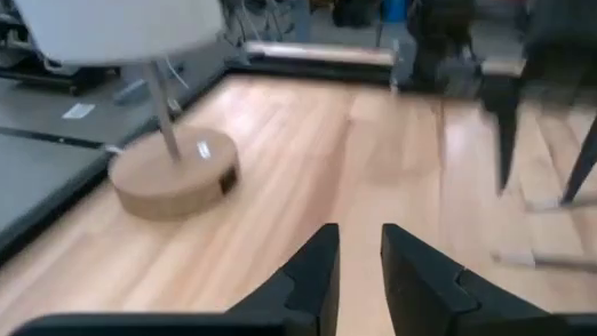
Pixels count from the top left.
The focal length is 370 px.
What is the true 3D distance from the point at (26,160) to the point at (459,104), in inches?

88.6 inches

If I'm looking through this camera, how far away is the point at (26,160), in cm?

It's 206.2 centimeters away.

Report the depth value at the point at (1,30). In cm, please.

I'd say 268.7 centimeters.

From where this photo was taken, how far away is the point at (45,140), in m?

Depth: 2.239 meters.

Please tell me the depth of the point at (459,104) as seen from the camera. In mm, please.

Approximately 579 millimeters.

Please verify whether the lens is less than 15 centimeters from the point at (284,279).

Yep

